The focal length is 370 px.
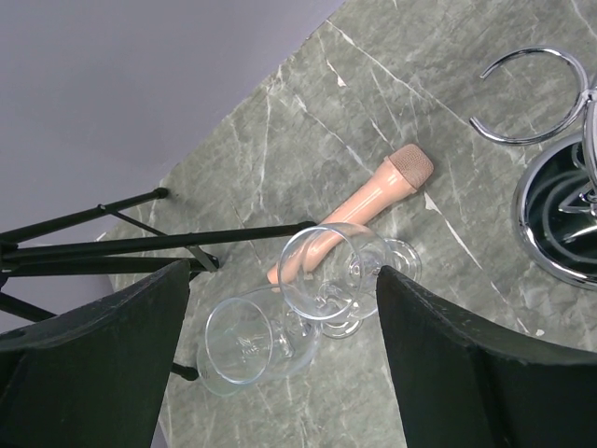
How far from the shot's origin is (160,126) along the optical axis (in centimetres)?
52.1

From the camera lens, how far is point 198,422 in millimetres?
522

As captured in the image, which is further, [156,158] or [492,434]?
[156,158]

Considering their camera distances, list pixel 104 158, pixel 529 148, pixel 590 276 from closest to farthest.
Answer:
pixel 590 276, pixel 529 148, pixel 104 158

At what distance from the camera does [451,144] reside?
39.8cm

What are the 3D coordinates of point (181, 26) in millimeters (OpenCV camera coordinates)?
(-132, -228, 413)

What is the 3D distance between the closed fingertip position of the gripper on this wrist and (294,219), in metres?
0.332

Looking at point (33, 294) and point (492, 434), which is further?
point (33, 294)

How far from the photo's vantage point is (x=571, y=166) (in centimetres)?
33.4

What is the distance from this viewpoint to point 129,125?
49.7 centimetres

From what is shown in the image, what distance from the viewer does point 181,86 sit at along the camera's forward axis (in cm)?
48.0

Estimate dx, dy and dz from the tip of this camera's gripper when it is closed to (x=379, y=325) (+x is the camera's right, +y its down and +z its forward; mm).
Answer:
(99, 95, 266)

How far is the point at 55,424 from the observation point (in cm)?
6.9

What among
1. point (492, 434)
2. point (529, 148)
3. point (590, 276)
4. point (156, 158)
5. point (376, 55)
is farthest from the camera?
point (156, 158)

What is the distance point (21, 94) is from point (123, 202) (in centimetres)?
15.8

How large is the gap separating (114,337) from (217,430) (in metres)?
0.495

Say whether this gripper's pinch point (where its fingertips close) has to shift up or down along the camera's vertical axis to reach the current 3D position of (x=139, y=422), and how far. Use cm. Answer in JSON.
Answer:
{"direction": "down", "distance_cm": 3.8}

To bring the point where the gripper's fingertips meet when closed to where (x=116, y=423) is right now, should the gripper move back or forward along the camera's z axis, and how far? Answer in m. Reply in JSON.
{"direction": "back", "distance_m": 0.060}

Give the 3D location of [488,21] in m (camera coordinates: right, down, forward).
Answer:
(0.207, -0.222, 0.392)

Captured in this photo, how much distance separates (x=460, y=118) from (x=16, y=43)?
459 mm

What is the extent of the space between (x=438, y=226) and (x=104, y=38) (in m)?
0.413

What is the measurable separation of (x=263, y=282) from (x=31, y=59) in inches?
14.09

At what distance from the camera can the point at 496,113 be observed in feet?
1.246

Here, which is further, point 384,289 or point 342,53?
point 342,53

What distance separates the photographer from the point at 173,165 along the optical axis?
592 mm

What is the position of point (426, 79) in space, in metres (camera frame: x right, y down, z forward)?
(0.149, -0.168, 0.417)

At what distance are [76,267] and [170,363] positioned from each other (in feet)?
0.844
